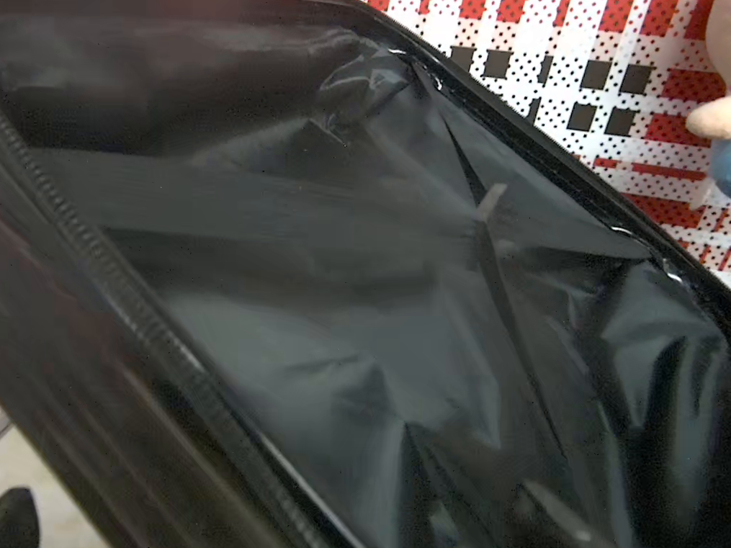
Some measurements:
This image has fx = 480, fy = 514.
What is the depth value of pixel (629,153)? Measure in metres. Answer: 0.47 metres
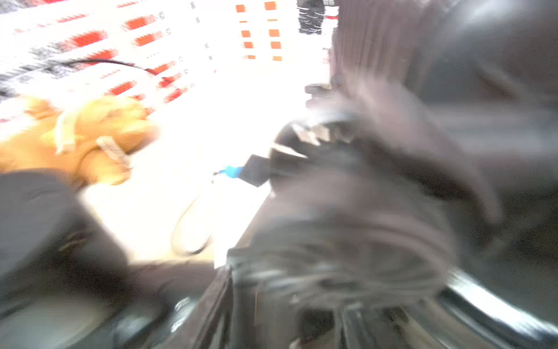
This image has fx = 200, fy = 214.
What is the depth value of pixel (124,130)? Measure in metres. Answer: 0.39 metres
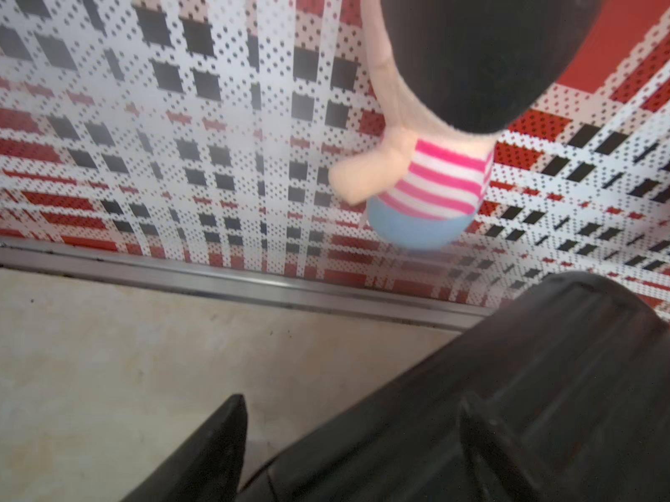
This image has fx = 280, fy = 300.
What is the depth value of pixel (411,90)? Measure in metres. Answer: 0.13 metres
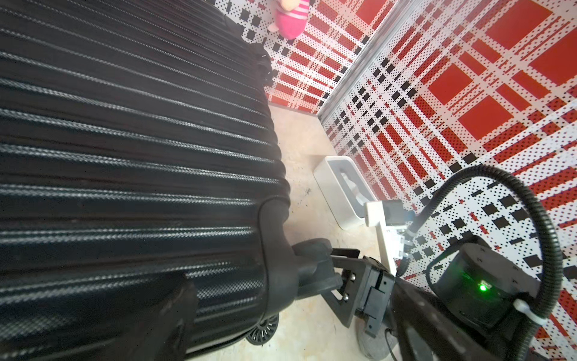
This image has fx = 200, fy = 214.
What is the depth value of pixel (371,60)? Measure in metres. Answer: 0.67 metres
